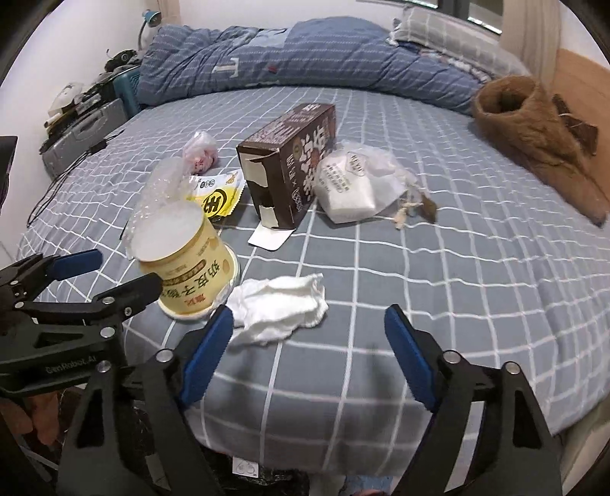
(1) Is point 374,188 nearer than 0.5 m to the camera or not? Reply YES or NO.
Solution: YES
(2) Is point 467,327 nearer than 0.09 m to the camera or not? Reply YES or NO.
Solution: NO
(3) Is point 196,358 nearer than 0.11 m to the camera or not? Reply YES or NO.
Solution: YES
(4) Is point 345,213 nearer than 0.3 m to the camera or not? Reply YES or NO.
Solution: YES
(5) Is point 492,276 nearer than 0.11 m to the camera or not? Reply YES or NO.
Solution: NO
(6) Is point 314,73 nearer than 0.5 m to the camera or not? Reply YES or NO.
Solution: NO
